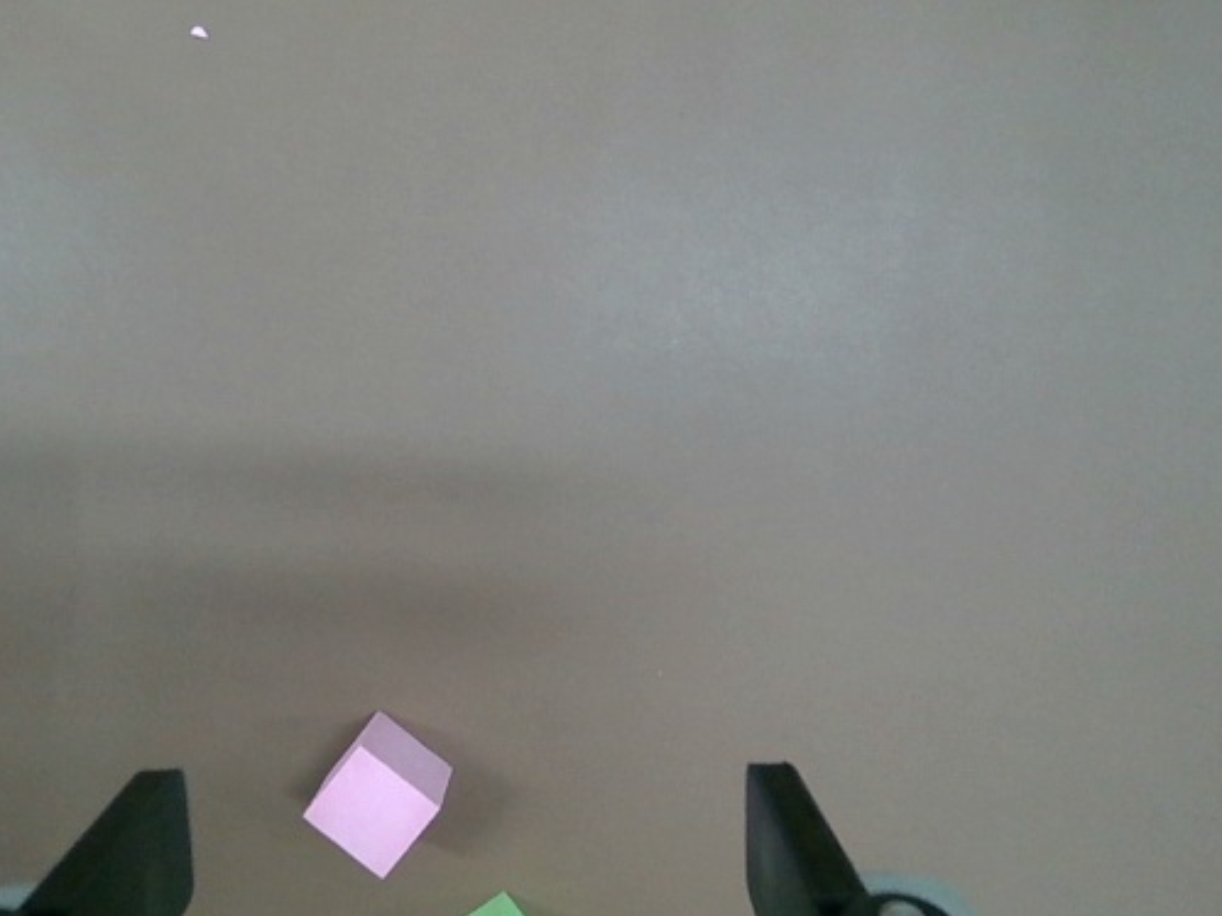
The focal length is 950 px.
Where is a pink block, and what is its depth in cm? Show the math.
Location: (375, 802)
Endpoints: (342, 845), (420, 745)
Size in the image = √((420 - 342)² + (845 - 745)²) = 127 px
Actual size ≈ 7.5 cm
Depth = focal length · actual size / size in the image = 950 · 7.5 / 127 = 56.1 cm
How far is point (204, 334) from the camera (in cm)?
61.0
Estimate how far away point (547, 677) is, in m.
0.616
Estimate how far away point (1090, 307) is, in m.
0.575
